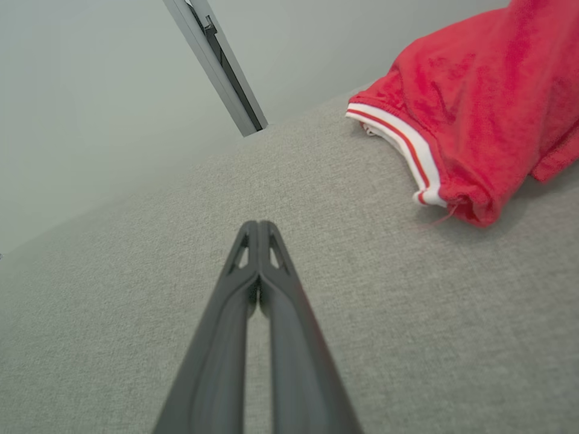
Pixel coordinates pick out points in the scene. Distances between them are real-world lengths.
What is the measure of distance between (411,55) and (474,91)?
9.6 cm

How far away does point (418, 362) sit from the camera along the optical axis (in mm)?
137

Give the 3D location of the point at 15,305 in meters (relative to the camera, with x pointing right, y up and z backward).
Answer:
(-0.328, -0.108, -0.320)

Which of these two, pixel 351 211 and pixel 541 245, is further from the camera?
pixel 351 211

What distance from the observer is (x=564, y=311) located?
0.426 ft

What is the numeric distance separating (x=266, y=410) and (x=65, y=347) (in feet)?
0.643

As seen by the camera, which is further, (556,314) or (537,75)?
(537,75)

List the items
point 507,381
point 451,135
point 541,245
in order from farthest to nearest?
1. point 451,135
2. point 541,245
3. point 507,381

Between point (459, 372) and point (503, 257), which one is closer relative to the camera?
point (459, 372)

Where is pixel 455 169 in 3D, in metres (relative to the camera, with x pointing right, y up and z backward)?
(0.085, 0.025, -0.159)

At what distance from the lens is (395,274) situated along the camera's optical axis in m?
0.168

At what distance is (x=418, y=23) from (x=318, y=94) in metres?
0.232

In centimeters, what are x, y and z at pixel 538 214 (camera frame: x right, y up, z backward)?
(12.9, 0.1, -16.2)

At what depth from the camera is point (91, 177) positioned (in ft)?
2.476

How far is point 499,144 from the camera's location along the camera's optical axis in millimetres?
150

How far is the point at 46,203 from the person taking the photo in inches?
31.24

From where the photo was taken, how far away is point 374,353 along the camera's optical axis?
146 mm

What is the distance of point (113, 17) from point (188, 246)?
22.43 inches

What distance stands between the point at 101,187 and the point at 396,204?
0.829 m

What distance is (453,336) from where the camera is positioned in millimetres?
139

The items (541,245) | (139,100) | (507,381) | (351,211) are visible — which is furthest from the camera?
(139,100)

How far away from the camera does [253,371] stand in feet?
0.527

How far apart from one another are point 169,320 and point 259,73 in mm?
582
